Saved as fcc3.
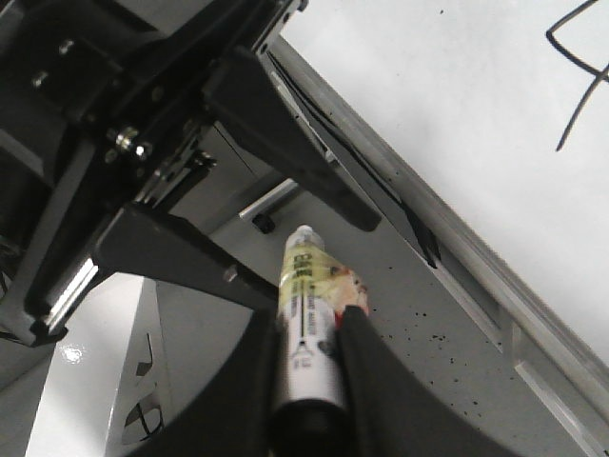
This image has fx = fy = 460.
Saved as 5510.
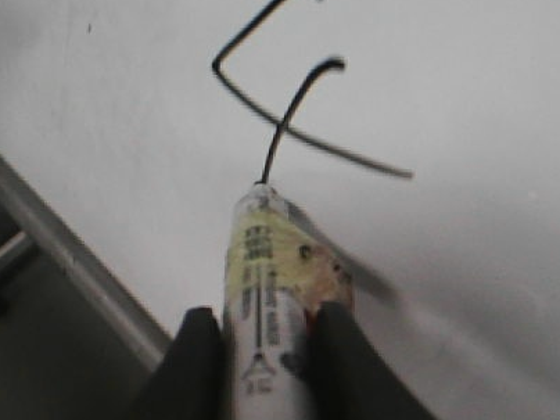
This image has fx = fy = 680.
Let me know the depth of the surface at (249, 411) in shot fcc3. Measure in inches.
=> 2.8
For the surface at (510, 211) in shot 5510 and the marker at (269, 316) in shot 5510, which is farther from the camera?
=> surface at (510, 211) in shot 5510
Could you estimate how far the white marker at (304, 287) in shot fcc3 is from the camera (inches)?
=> 4.6
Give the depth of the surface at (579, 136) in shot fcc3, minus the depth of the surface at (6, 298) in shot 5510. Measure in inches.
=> -45.3
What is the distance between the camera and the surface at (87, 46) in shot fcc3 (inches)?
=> 5.4
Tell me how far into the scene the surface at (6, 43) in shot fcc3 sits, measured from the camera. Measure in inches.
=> 5.5
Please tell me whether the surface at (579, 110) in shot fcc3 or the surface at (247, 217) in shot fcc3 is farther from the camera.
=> surface at (247, 217) in shot fcc3
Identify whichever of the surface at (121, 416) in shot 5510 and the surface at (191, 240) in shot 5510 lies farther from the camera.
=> surface at (191, 240) in shot 5510
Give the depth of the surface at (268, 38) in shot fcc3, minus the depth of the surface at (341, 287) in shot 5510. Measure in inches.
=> 1.1
